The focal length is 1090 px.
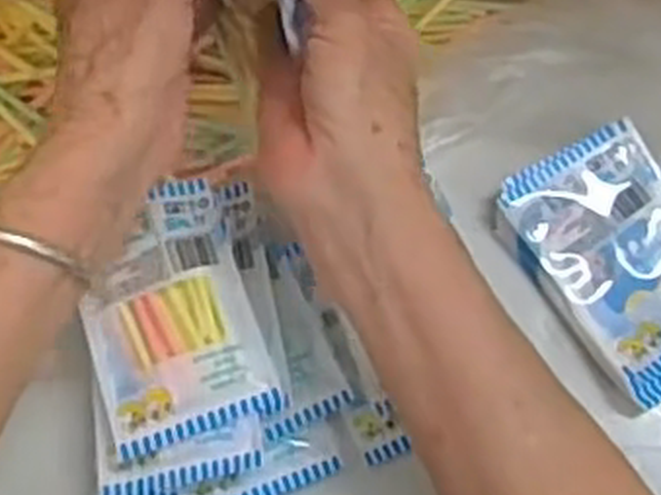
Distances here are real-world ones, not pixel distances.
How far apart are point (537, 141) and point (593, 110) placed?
0.030 meters

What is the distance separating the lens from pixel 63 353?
488 mm

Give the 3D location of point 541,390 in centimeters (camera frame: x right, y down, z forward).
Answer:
(7.2, 4.9, 37.1)

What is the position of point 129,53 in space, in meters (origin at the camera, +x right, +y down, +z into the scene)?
(-0.069, -0.067, 0.383)

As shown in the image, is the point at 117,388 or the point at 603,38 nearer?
the point at 117,388

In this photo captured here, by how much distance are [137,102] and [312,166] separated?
6.5 cm

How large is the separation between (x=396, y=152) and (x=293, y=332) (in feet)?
0.388

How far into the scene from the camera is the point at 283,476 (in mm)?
461

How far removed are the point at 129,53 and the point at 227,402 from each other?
143mm

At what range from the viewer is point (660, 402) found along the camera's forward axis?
1.513ft

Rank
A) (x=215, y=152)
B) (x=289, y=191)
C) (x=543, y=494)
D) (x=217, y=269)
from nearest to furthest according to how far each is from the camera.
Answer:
(x=543, y=494) < (x=289, y=191) < (x=217, y=269) < (x=215, y=152)

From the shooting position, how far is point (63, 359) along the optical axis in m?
0.488

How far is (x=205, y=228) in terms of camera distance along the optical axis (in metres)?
0.466

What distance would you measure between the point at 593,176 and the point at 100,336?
0.224 meters

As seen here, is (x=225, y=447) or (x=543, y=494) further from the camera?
(x=225, y=447)

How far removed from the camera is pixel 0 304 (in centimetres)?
37.7

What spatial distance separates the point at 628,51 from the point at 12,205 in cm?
27.6

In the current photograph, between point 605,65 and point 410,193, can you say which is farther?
point 605,65

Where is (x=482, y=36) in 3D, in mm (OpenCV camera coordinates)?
(72, -100, 509)

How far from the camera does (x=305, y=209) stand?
40.0 cm

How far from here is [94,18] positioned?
388 mm

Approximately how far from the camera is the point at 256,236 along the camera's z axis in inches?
18.95

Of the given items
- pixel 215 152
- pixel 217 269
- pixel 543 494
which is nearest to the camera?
pixel 543 494
